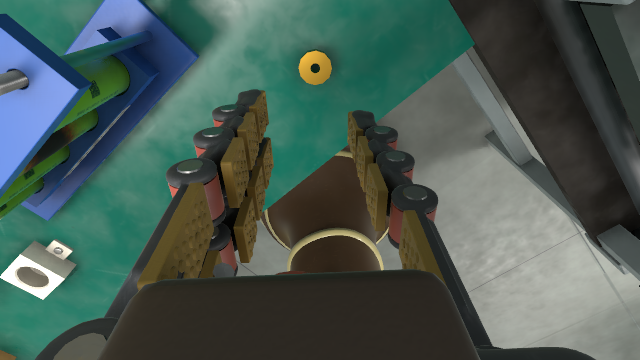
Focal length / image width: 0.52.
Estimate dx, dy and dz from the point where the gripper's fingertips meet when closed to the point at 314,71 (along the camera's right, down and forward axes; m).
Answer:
(0.000, -0.083, 0.147)

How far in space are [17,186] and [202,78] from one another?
0.17 m

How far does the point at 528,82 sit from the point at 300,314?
0.67 meters

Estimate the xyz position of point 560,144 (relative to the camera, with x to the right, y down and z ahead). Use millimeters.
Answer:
(447, -66, 634)

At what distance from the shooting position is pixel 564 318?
1.76m

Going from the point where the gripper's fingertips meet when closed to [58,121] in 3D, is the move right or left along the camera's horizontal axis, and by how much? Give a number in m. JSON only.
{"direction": "left", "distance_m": 0.133}

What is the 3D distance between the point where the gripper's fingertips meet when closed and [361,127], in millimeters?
27

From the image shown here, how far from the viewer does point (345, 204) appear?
92.8cm

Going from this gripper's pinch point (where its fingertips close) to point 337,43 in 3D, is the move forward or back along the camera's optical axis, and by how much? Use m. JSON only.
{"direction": "forward", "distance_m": 0.142}

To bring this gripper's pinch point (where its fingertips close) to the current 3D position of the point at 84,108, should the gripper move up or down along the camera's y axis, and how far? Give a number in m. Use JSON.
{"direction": "up", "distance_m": 0.032}

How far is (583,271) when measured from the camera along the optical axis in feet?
5.22

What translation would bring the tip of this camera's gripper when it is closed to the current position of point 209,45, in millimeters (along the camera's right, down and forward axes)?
(-94, -104, 140)

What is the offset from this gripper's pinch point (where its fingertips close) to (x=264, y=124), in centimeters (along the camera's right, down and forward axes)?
(-2.2, -1.0, 0.3)

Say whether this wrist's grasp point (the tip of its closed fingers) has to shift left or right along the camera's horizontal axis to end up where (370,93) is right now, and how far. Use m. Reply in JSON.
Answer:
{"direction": "right", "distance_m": 0.055}

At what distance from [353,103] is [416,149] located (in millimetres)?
970

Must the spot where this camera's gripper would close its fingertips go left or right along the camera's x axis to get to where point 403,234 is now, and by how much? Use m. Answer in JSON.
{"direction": "right", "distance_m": 0.031}

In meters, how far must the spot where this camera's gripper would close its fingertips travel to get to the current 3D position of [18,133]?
0.15

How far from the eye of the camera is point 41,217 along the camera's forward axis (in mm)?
397

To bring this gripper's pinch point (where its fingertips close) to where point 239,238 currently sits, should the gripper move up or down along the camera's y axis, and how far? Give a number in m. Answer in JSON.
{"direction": "down", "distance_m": 0.038}

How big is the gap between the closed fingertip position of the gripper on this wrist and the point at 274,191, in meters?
0.23
